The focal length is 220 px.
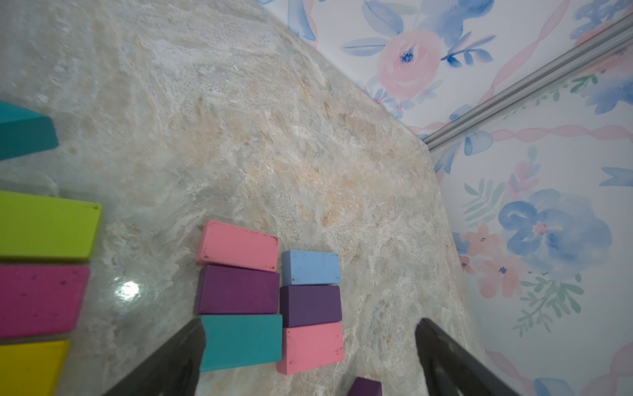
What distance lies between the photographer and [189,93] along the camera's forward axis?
208mm

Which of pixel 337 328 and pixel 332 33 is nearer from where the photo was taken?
pixel 337 328

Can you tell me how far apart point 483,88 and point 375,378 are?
58.9 centimetres

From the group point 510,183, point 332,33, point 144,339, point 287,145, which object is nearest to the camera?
point 144,339

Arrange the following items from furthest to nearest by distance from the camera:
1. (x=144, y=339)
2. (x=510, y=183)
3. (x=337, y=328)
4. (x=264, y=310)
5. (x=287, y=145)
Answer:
(x=510, y=183)
(x=287, y=145)
(x=337, y=328)
(x=264, y=310)
(x=144, y=339)

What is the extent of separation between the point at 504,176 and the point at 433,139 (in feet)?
0.611

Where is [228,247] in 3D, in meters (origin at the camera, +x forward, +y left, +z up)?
(0.169, 0.063, -0.033)

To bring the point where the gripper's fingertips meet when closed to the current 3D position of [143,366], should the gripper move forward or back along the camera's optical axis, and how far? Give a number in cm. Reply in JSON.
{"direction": "back", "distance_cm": 2.8}

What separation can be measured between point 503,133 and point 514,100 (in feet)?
0.215

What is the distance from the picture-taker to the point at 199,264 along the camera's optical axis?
0.165m

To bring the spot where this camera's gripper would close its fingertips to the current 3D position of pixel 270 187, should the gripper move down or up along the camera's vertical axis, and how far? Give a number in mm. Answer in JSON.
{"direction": "up", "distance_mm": 64}

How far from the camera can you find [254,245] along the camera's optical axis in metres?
0.183

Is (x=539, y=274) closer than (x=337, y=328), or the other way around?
(x=337, y=328)

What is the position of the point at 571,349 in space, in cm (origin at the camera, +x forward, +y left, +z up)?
(36.0, -42.4, -22.5)

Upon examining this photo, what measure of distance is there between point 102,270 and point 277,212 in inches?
5.20

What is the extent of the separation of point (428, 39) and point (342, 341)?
0.488m

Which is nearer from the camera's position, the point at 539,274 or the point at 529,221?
the point at 539,274

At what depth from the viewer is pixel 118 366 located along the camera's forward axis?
123mm

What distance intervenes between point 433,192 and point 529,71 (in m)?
0.303

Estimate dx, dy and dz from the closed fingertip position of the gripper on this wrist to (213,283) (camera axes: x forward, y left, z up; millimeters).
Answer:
(60, 69, -4)

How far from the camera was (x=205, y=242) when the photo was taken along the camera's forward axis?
0.160m

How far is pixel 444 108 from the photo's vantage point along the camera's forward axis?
0.547m

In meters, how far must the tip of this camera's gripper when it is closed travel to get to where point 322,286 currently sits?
0.119

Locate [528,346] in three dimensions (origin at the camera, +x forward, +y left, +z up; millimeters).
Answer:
(397, -390, -244)

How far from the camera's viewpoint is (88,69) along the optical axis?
0.535 feet

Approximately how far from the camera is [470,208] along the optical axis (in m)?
0.520

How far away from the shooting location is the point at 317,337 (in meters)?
0.190
